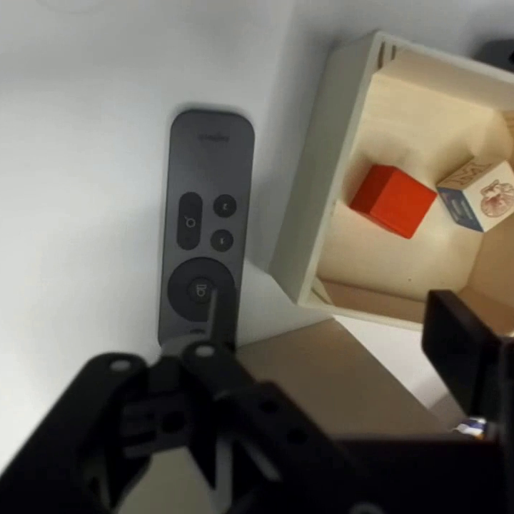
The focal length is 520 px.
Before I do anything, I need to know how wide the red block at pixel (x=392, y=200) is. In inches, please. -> 1.5 in.
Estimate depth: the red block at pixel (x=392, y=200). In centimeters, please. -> 28.4 cm.
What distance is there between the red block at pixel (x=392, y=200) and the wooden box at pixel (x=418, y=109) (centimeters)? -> 6.2 cm.
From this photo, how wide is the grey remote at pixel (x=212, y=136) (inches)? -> 1.8 in.
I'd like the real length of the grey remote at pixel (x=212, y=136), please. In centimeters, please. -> 12.6 cm.
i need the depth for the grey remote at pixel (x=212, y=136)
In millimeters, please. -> 287 mm.
